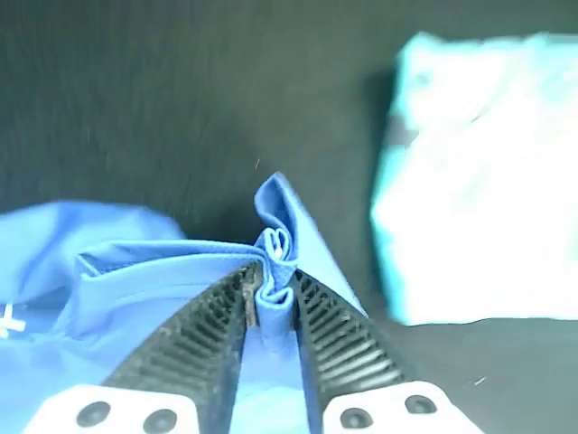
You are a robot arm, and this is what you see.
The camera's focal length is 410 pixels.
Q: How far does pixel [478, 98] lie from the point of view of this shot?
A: 20.7 cm
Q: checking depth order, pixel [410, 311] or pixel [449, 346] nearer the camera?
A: Pixel [410, 311]
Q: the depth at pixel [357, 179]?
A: 23.4 cm
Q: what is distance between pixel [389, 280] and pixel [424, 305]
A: 2.1 cm
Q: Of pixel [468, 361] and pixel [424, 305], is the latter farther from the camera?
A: No
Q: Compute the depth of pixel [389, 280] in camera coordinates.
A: 22.2 cm
